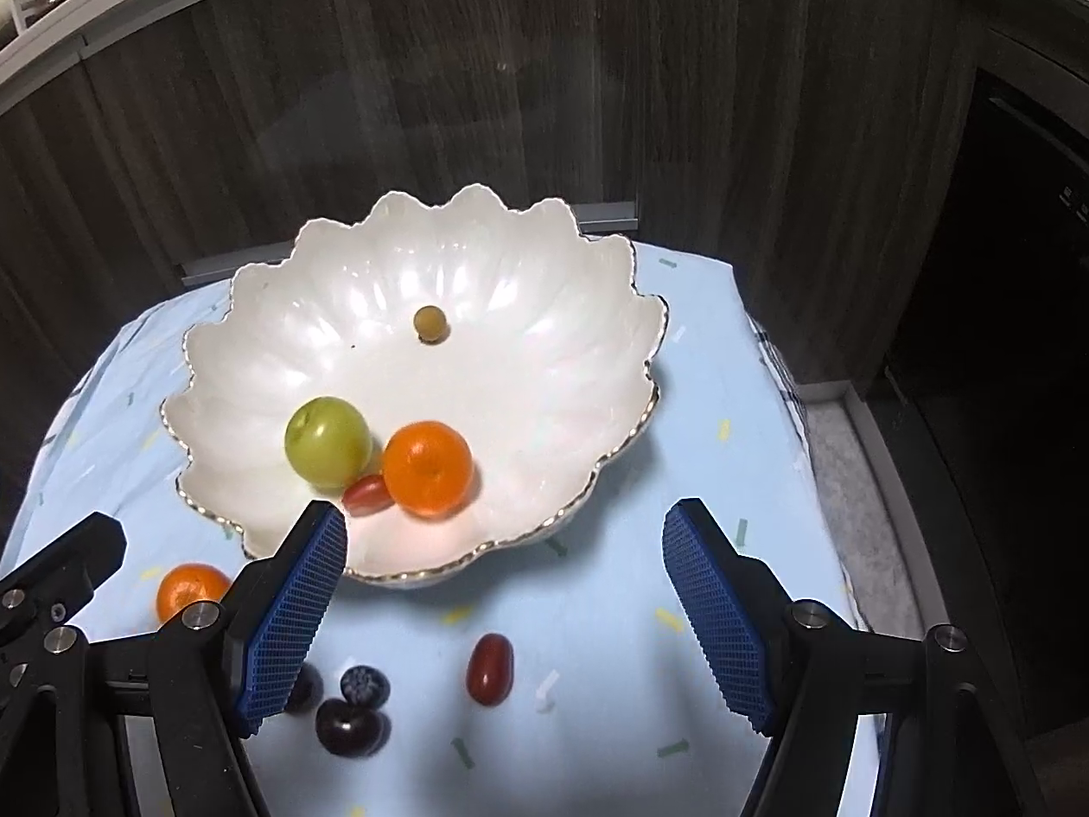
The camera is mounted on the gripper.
Looking at the small orange near (426, 465) and the small red oval fruit near (493, 656), the one further back is the small orange.
Taking depth into account, the blueberry near (364, 684) and the small red oval fruit near (493, 656) are 60mm apart.
The physical width of the small orange near (426, 465) comes out to 45mm.
From where the picture was taken, the blueberry near (364, 684) is about 201mm away.
